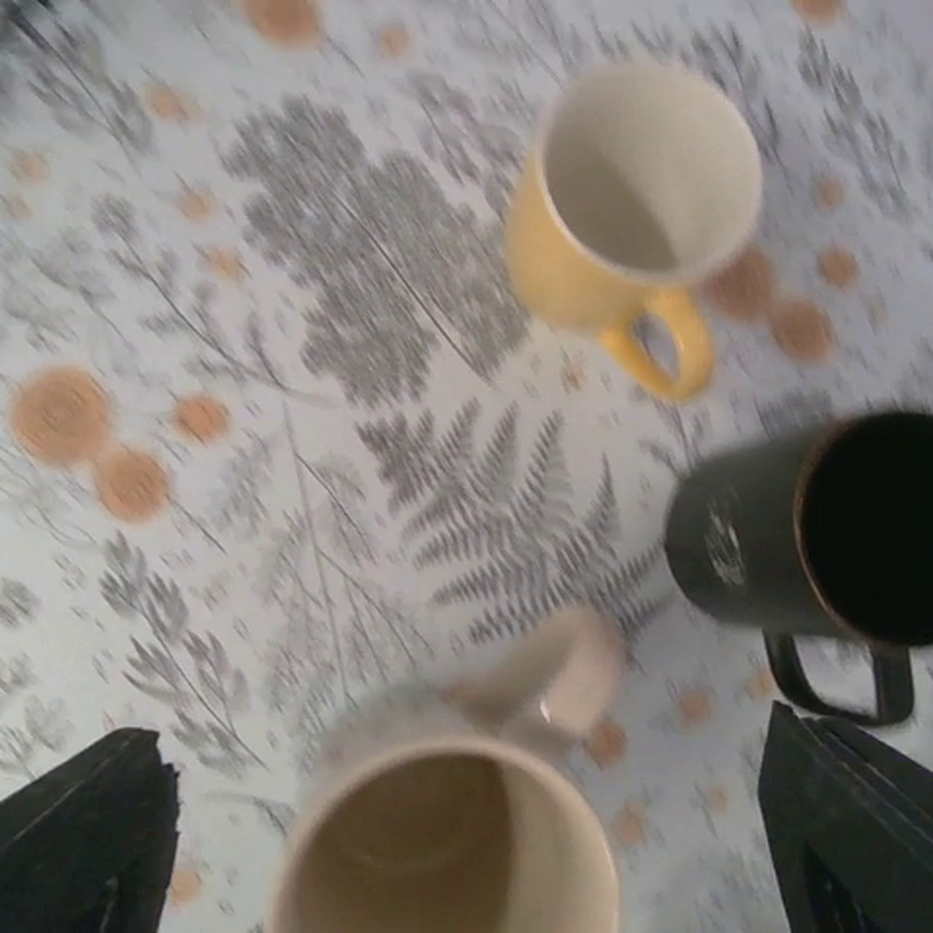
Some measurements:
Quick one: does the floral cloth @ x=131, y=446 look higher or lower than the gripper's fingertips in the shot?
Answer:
In the shot, the floral cloth @ x=131, y=446 appears higher than the gripper's fingertips.
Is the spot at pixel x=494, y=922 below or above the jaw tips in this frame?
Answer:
In the frame, the spot at pixel x=494, y=922 is below the jaw tips.
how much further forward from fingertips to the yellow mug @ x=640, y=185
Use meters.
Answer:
Roughly 0.287 meters ahead of the tips.
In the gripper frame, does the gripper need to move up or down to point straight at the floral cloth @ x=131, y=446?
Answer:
In the gripper's frame, pointing straight at the floral cloth @ x=131, y=446 requires the gripper to move down.
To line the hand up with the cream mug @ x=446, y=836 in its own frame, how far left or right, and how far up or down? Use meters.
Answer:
The alignment correction needed for the cream mug @ x=446, y=836 in the tool frame is 0.016 meters to the left and 0.203 meters down.
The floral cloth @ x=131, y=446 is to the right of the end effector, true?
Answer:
Nope
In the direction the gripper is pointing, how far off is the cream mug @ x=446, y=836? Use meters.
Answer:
It's 0.167 meters.
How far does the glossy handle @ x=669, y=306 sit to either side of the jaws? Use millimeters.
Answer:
Around 61 millimeters to the right.
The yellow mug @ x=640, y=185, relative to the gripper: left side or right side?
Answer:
From what I can see, right.
